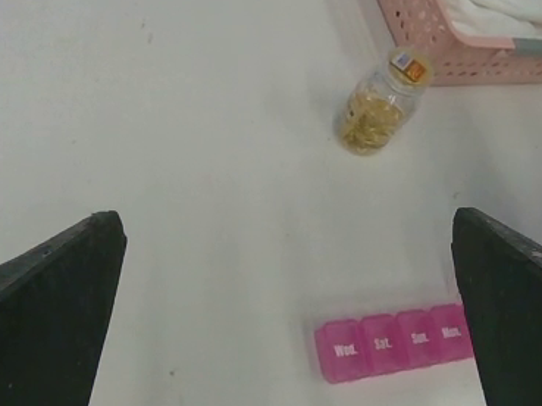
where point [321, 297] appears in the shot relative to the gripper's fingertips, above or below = below
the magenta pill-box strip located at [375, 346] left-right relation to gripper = right
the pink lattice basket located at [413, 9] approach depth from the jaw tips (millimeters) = 361
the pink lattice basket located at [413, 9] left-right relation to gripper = right
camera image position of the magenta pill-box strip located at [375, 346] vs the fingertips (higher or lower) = lower
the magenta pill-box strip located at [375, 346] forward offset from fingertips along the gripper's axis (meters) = 0.06
